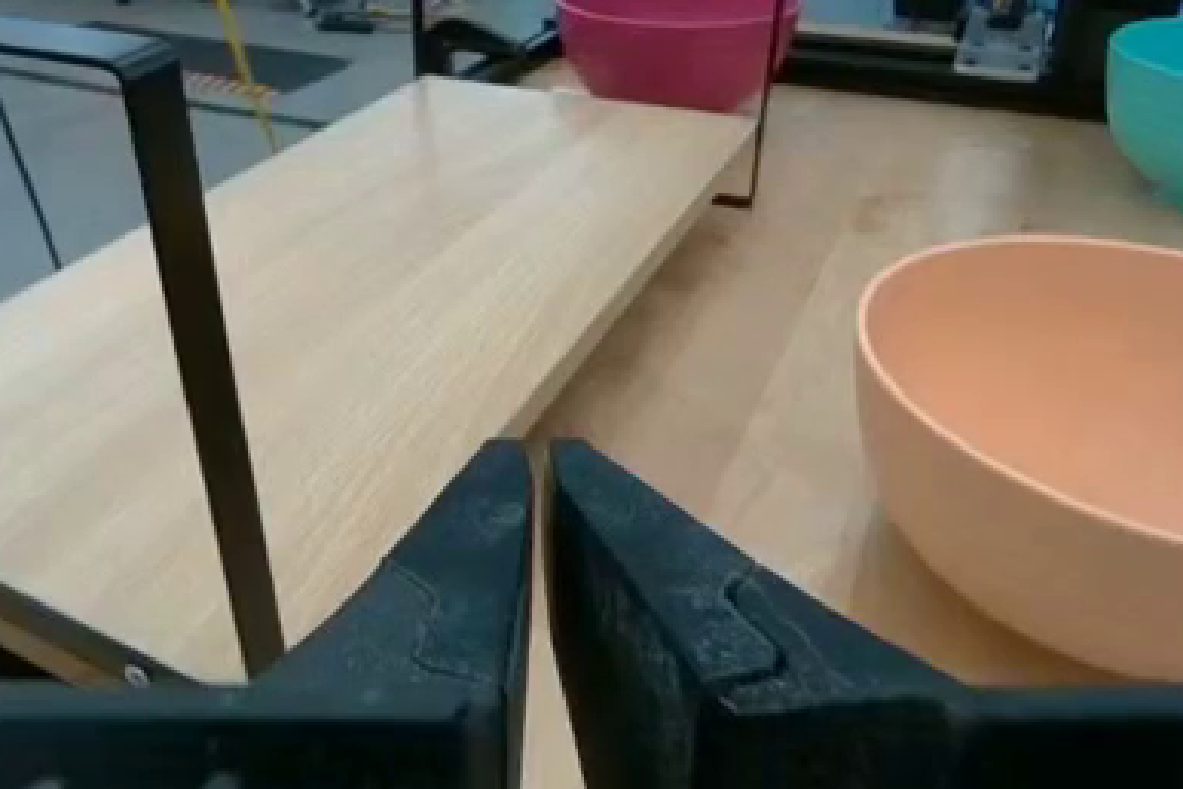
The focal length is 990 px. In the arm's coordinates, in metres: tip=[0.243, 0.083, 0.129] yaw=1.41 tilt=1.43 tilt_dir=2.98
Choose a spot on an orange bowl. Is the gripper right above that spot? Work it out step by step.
Orange bowl: pixel (1147, 469)
Going straight down, the gripper lands: below the picture
Offset right in the picture ≈ 0.202 m
Offset up in the picture ≈ 0.161 m
Picture right, in the arm's axes = (cos(yaw), sin(yaw)) = (cos(1.41), sin(1.41)) = (0.160, 0.987)
Picture up, in the arm's axes = (-sin(yaw), cos(yaw)) = (-0.987, 0.160)
Move = offset right × picture right + offset up × picture up = 0.202 × (0.160, 0.987) + 0.161 × (-0.987, 0.160) = (-0.127, 0.225) m
New position = tip + move = (0.243, 0.083) + (-0.127, 0.225) = (0.116, 0.308) m
Distance to move = √((-0.127)² + 0.225²) = 0.258 m
Lined up (within 0.02 m)? 0.258 ≥ 0.02, so no
